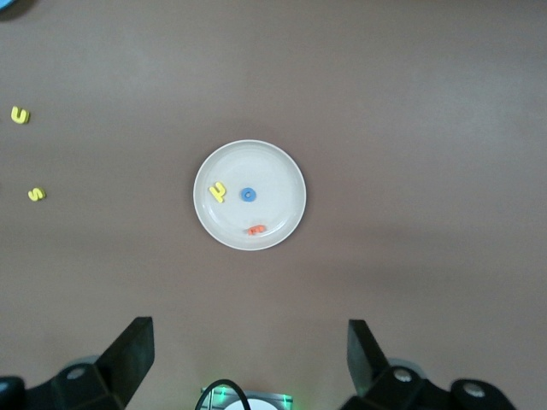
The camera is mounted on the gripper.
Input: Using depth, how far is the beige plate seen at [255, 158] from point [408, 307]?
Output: approx. 42.0 cm
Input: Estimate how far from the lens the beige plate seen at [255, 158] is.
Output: approx. 58.5 cm
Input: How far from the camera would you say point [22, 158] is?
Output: approx. 59.5 cm
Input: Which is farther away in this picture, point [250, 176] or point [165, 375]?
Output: point [165, 375]
